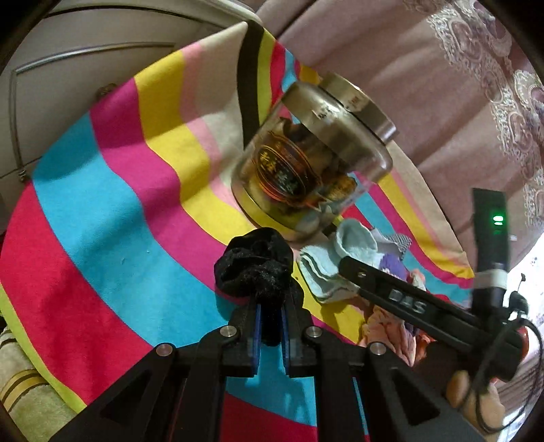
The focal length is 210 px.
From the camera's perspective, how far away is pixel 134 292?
0.117m

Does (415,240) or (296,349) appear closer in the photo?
(296,349)

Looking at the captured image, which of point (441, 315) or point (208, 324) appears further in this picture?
point (208, 324)

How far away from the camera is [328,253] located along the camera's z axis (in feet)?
0.715

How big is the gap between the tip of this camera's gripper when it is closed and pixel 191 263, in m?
0.068

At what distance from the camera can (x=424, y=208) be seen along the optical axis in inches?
18.01

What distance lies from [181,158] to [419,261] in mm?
608

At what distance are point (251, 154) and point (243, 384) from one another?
20.5 cm

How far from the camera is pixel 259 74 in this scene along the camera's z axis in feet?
0.742

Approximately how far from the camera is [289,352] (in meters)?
0.066

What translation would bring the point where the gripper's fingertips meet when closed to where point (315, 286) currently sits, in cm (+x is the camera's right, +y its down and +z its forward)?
(4.8, 2.0, 8.1)

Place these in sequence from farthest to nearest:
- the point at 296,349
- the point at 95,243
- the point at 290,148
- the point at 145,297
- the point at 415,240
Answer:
1. the point at 415,240
2. the point at 290,148
3. the point at 145,297
4. the point at 95,243
5. the point at 296,349

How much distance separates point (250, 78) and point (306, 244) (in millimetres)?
225

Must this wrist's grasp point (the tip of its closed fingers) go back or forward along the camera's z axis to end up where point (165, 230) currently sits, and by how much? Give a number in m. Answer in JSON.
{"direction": "forward", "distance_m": 0.025}

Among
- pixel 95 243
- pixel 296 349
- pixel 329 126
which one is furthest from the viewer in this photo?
pixel 329 126

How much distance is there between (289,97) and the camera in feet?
0.517

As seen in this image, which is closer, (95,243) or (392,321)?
(95,243)

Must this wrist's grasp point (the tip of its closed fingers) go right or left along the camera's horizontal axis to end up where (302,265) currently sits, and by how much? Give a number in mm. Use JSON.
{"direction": "right", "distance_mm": 36}

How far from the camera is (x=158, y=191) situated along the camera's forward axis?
14.5 centimetres

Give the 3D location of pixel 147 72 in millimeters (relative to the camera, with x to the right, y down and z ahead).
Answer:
(-97, -129, 110)

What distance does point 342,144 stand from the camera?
0.149 meters

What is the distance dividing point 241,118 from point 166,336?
0.246 m

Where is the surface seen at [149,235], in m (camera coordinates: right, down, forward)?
(-0.090, 0.002, 0.142)

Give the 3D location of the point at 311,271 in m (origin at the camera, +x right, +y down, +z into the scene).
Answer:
(0.044, 0.039, 0.214)

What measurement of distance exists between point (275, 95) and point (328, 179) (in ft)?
0.683

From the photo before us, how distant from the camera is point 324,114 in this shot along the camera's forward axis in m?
0.140

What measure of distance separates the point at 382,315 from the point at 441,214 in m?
0.463
